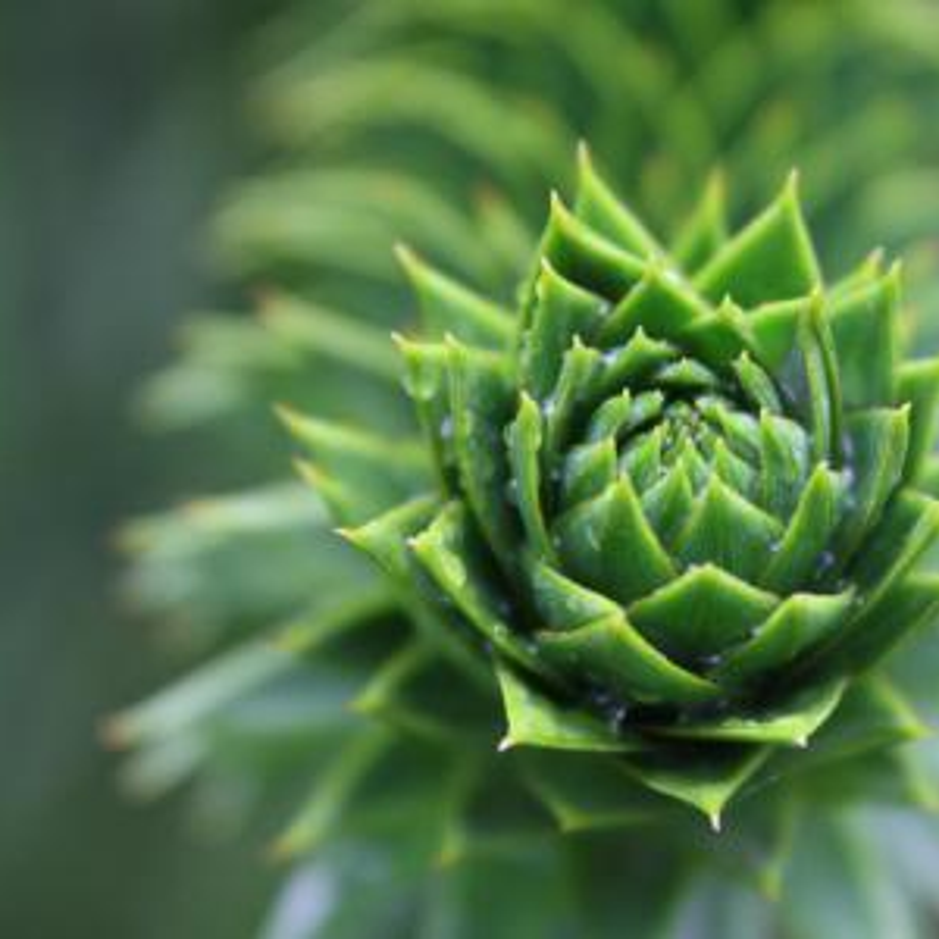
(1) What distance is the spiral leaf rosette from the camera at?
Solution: 242 mm
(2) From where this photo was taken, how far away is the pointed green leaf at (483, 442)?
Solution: 251 mm
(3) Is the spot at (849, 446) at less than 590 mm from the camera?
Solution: yep
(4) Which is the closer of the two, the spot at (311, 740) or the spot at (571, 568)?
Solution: the spot at (571, 568)
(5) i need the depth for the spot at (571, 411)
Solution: 251 mm
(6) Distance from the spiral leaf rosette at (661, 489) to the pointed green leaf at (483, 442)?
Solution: 21 mm
